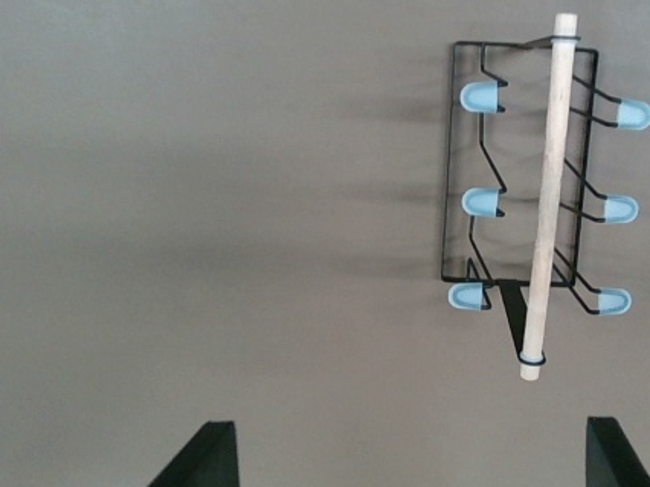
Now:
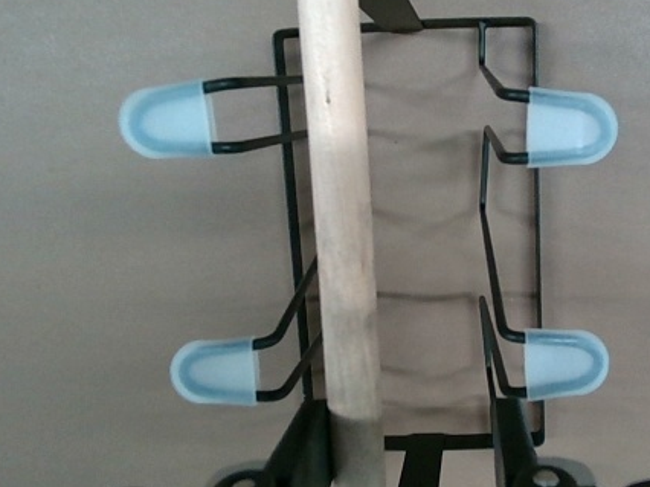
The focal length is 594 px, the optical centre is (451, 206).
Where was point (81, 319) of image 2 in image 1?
[311, 197]
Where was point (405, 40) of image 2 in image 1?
[523, 53]
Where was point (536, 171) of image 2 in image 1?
[587, 133]
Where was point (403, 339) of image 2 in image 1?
[501, 222]
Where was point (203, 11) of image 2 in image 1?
[411, 24]
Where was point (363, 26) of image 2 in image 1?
[502, 43]
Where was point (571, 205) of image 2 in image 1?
[603, 153]
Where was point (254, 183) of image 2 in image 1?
[427, 126]
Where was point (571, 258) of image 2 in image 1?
[600, 183]
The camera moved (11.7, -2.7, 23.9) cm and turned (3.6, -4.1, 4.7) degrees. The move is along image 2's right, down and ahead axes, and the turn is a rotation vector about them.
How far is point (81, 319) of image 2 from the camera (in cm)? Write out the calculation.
Match in image 1: (311, 197)
Lens distortion: small
Without the rotation = (311, 197) rotated by (-3.6, 4.1, -4.7) degrees = (356, 244)
Parallax in x = 356 - 81 = 275 px
Pixels from centre = 356 - 451 = -95 px
Depth = (focal length × move right - pixels from centre × move ahead) / parallax = (594 × 11.7 - (-95) × 23.9) / 275 = (6949.8 - (-2270.5)) / 275 = 9220.3 / 275 = 33.5 cm
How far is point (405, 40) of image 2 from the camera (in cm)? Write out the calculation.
Match in image 1: (523, 53)
Lens distortion: small
Without the rotation = (523, 53) rotated by (-3.6, 4.1, -4.7) degrees = (554, 84)
Parallax in x = 554 - 405 = 149 px
Pixels from centre = 554 - 451 = 103 px
Depth = (focal length × move right - pixels from centre × move ahead) / parallax = (594 × 11.7 - 103 × 23.9) / 149 = (6949.8 - 2461.7) / 149 = 4488.1 / 149 = 30.1 cm
